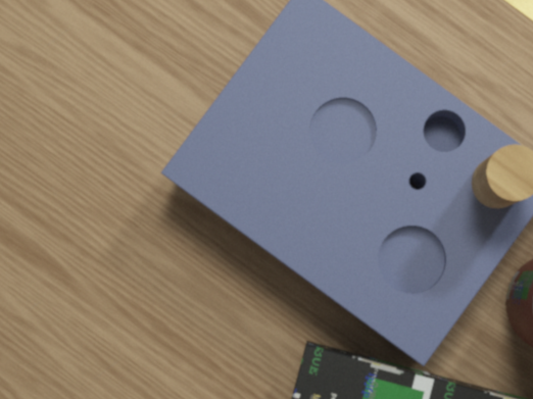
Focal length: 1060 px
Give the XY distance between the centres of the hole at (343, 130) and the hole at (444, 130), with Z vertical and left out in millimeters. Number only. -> 62
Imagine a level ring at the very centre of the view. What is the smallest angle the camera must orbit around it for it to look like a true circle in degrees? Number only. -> 5
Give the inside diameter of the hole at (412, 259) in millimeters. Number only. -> 42
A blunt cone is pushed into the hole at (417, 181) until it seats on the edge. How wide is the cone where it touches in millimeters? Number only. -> 11
